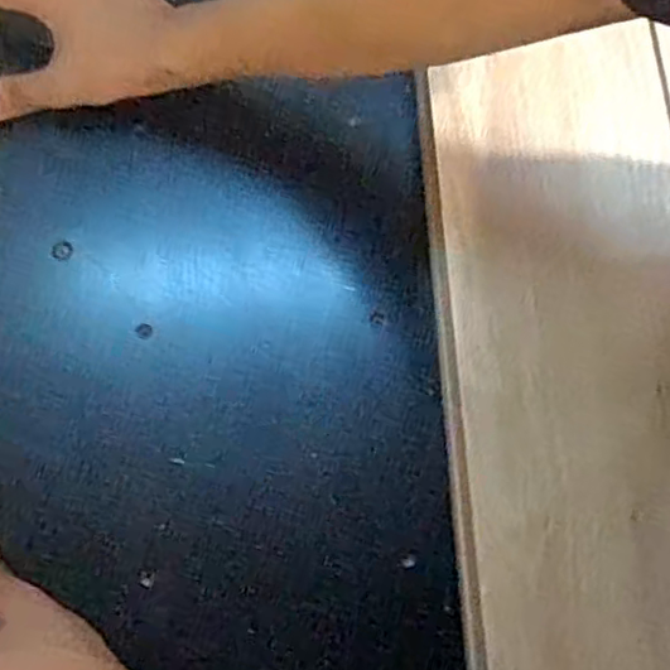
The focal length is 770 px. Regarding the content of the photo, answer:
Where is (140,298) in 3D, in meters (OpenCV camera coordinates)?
(-0.124, -0.022, 0.482)

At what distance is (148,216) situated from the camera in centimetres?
49.6

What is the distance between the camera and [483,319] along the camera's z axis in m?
0.446

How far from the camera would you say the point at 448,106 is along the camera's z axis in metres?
0.491

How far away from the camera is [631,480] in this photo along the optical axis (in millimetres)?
423

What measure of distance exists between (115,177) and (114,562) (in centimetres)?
24.3

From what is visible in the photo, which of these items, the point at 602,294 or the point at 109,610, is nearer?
the point at 109,610

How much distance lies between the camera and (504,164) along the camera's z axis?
0.484 metres

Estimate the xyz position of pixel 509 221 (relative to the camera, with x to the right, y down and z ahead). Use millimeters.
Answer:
(102, -66, 470)

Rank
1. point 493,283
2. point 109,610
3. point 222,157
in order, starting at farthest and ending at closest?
point 222,157 > point 493,283 > point 109,610

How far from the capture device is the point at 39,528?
15.87 inches

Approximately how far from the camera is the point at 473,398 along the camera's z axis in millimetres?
432

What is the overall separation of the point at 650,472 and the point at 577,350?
77 mm

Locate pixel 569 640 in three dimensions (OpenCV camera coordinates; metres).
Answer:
(0.119, 0.156, 0.391)

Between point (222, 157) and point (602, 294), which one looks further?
point (222, 157)

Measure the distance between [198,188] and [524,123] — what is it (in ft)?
0.690

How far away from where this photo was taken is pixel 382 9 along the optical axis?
0.386 metres

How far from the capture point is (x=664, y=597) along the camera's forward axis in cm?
40.4

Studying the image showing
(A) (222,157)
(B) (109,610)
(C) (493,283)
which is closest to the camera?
(B) (109,610)

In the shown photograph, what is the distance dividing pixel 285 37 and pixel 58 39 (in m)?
0.167

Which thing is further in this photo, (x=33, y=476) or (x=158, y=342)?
(x=158, y=342)

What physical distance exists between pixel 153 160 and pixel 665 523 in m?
0.374

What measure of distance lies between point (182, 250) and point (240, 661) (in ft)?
0.828
